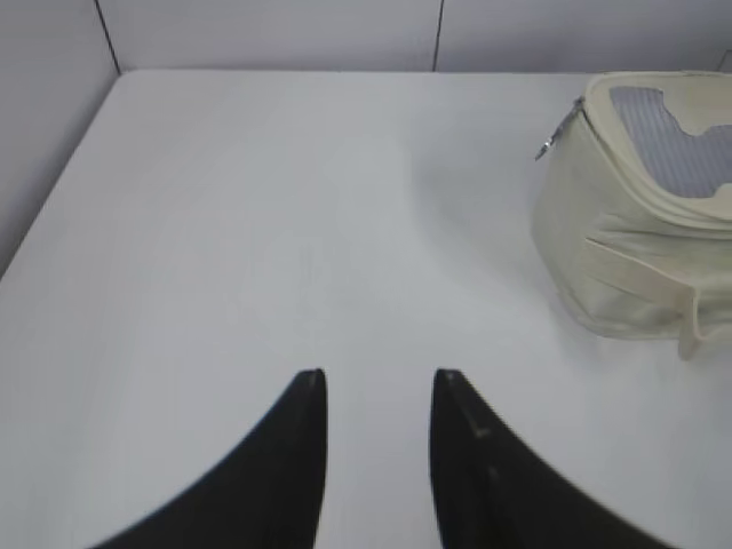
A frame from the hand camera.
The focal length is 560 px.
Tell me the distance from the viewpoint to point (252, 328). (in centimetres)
42.9 centimetres
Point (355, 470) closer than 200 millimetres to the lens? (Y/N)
N
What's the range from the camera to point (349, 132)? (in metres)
0.605 metres
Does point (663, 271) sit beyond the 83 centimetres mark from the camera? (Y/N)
N
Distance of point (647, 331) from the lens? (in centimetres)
42.0 centimetres
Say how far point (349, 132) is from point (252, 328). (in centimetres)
26.7 centimetres
